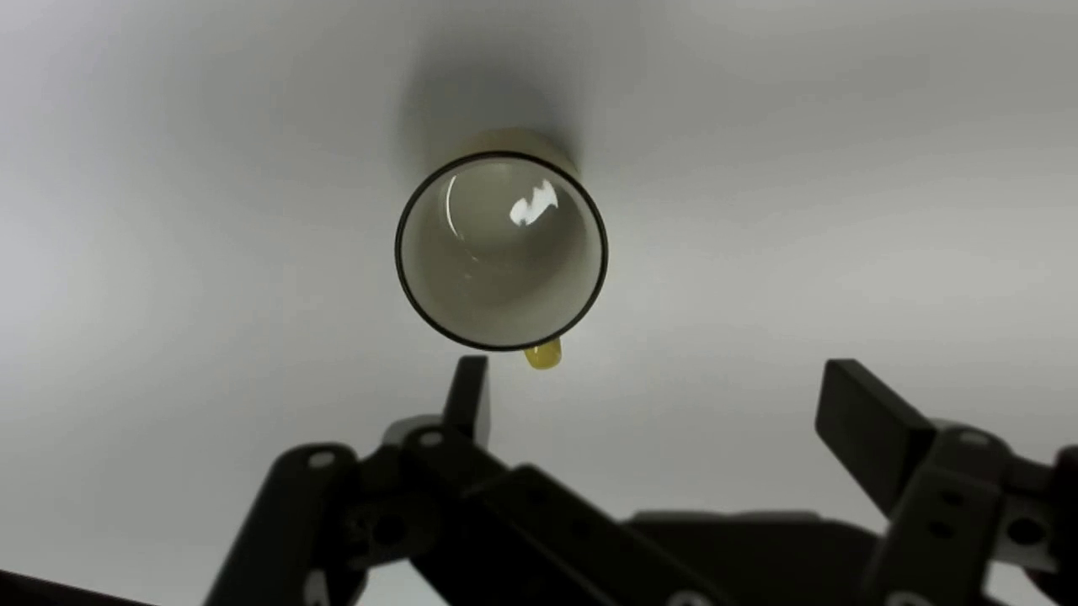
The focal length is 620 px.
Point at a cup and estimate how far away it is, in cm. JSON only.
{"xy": [499, 249], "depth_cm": 35.3}
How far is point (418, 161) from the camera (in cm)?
33.6
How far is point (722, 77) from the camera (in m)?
0.32
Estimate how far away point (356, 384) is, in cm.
40.3
